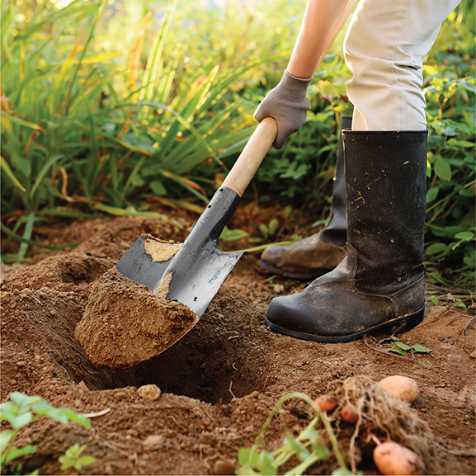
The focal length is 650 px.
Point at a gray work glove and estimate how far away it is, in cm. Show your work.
Pixel: (285, 106)
Edge pixels: (273, 146), (295, 77)
Size in the image = √((295 - 273)² + (146 - 77)²) = 72 px
Real size ≈ 13.7 cm
Depth = focal length · real size / size in the image = 650 · 13.7 / 72 = 123.7 cm
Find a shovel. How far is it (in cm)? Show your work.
Pixel: (200, 246)
Edge pixels: (159, 295), (276, 125)
Size in the image = √((276 - 159)² + (295 - 125)²) = 206 px
Real size ≈ 37.4 cm
Depth = focal length · real size / size in the image = 650 · 37.4 / 206 = 118.0 cm
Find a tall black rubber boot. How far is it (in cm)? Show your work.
Pixel: (369, 247)
Edge pixels: (336, 341), (411, 132)
Size in the image = √((411 - 336)² + (341 - 132)²) = 222 px
Real size ≈ 39.7 cm
Depth = focal length · real size / size in the image = 650 · 39.7 / 222 = 116.2 cm
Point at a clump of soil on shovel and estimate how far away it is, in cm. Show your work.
Pixel: (129, 322)
Edge pixels: (76, 327), (196, 318)
Size in the image = √((196 - 76)² + (327 - 318)²) = 120 px
Real size ≈ 19.8 cm
Depth = focal length · real size / size in the image = 650 · 19.8 / 120 = 107.2 cm
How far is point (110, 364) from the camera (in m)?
1.05
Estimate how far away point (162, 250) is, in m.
1.21
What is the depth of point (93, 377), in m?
1.10
